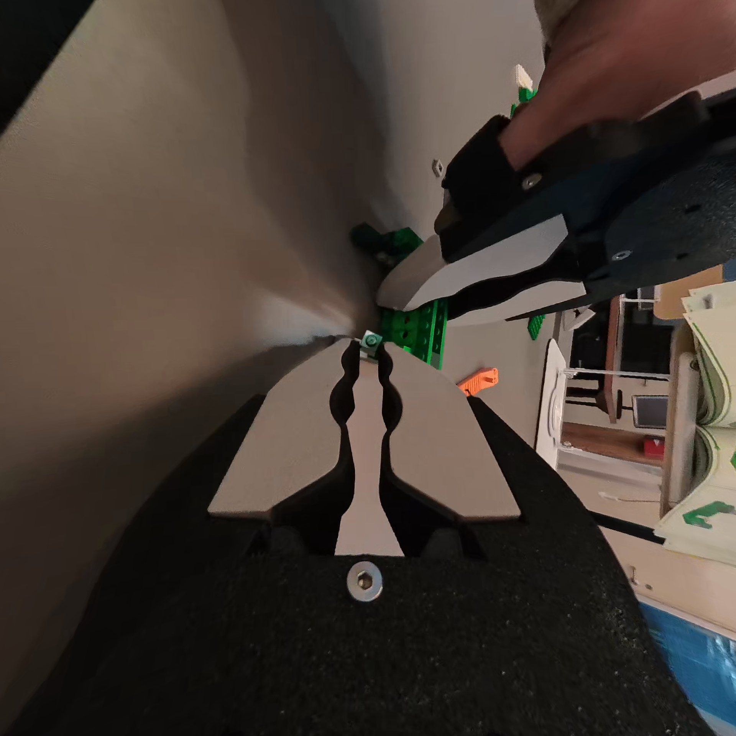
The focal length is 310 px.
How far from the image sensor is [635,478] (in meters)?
2.935

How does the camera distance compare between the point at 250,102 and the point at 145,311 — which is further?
the point at 250,102

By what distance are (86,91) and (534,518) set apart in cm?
15.1

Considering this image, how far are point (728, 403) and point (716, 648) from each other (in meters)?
4.044

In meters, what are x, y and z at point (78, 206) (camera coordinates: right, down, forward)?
(-0.076, -0.042, 0.081)

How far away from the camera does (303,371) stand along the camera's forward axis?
0.105m

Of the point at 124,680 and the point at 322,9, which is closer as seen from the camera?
the point at 124,680

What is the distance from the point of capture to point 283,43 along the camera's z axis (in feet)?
0.404

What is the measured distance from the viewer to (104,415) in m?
0.087

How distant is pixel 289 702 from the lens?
3.8cm

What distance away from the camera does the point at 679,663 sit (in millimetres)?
2635

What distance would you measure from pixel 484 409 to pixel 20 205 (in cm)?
12.9

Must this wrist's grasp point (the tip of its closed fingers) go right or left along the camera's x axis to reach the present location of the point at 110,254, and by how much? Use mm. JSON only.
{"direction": "left", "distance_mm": 72}

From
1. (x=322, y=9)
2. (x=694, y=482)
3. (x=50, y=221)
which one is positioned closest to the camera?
(x=50, y=221)

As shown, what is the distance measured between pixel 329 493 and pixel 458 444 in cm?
3.4

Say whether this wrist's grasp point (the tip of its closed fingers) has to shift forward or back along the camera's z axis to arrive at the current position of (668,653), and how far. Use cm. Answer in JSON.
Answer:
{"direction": "forward", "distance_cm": 254.2}

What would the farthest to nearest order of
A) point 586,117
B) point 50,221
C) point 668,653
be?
1. point 668,653
2. point 586,117
3. point 50,221

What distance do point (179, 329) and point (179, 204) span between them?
4.0 cm

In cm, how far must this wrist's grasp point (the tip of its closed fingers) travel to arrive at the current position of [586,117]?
10.8

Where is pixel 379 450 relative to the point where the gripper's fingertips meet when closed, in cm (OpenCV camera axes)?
(0.7, 5.9, 4.0)

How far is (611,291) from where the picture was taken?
0.482 ft

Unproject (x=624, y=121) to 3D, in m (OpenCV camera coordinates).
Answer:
(0.070, -0.067, 0.084)

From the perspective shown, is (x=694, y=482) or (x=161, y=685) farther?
(x=694, y=482)

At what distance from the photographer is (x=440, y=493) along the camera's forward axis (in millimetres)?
67

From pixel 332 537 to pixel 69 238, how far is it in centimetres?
15.3

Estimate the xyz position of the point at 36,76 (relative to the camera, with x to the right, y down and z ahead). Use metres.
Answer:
(-0.080, -0.071, 0.075)

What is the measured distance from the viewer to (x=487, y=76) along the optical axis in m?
0.273
